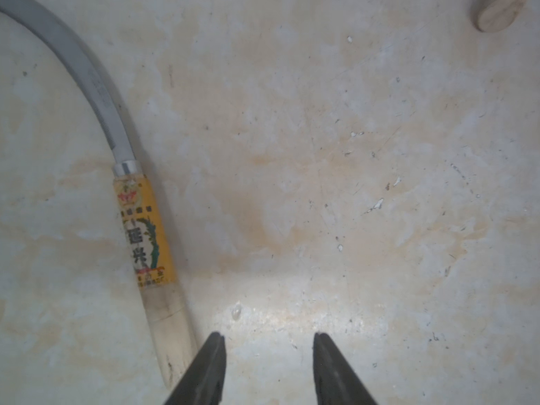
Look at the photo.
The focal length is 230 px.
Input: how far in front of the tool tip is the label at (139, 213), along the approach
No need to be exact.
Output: roughly 2in
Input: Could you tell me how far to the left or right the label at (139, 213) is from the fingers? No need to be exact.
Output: left by 3in
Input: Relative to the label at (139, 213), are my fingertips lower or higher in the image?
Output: lower
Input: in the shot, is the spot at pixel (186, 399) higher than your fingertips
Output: no
